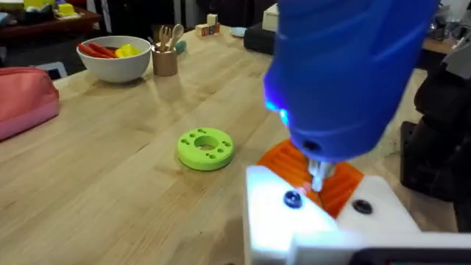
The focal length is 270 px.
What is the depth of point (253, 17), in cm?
211.9
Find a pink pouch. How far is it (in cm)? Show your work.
Pixel: (26, 99)
Edges: (29, 67), (29, 129)
Size in the image = 129 − 67 = 62 px
True size ≈ 10.7 cm
Depth = focal length × true size / size in the image = 270 × 10.7 / 62 = 46.6 cm
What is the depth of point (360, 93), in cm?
9.4
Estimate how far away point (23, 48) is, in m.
2.85
